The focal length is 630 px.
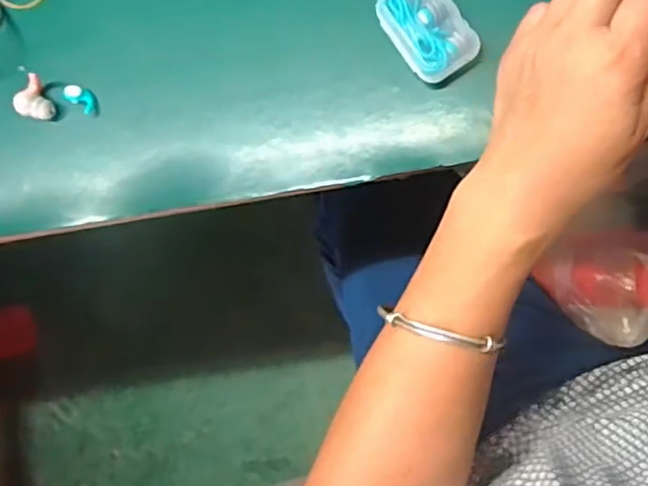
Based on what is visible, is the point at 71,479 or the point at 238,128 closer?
the point at 238,128

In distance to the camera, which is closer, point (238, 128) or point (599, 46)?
point (599, 46)

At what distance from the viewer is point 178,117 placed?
365 millimetres

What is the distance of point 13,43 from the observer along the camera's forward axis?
394 mm

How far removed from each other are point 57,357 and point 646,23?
3.732ft

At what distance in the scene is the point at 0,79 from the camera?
0.391 meters

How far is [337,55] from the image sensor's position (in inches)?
13.55

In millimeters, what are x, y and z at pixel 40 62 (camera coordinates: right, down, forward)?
(-156, -104, 390)

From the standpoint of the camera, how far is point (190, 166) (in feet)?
1.181

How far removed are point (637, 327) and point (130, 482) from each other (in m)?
0.944

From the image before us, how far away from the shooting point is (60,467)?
1187 millimetres

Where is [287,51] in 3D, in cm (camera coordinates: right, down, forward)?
(-1.9, -10.7, 35.3)

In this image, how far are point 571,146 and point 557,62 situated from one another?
0.125ft

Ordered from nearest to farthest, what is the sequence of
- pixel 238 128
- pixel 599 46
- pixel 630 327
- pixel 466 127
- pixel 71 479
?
pixel 599 46, pixel 466 127, pixel 238 128, pixel 630 327, pixel 71 479

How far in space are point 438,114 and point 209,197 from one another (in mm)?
130

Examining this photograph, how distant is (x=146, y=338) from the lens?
1205 mm

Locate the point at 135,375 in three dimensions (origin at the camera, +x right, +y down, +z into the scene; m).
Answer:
(-0.314, 0.225, 1.206)

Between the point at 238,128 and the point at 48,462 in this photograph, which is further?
the point at 48,462

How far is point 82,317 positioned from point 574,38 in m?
1.080

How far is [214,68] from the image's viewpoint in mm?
361

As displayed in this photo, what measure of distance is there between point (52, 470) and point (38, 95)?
0.966m

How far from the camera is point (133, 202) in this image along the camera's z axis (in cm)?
36.7

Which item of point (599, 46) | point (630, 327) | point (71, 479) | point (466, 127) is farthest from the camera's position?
point (71, 479)
